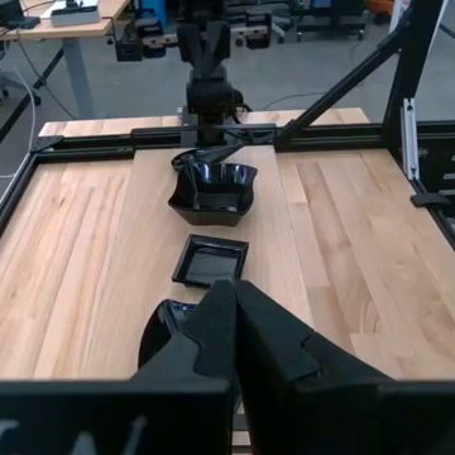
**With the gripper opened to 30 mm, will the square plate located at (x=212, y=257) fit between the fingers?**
no

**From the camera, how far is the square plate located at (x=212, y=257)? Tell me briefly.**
Depth: 398 mm.

